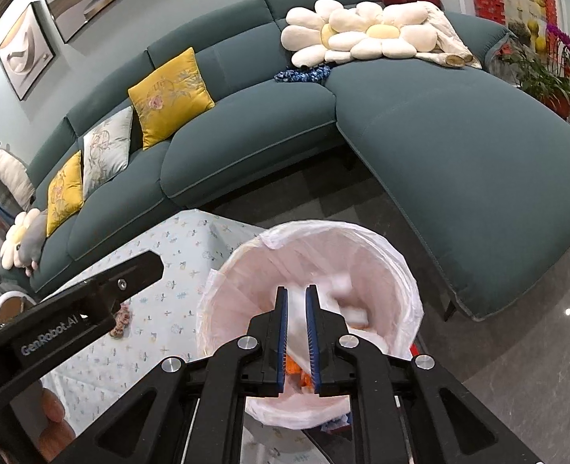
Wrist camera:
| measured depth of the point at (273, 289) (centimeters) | 40.4 |
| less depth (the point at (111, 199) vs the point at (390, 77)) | point at (390, 77) |
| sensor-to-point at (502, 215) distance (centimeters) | 30.5 |
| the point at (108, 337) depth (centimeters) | 36.0 |
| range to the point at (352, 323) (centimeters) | 41.1 |
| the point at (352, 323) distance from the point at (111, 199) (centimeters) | 104.7 |
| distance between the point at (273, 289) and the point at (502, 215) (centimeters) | 42.9 |
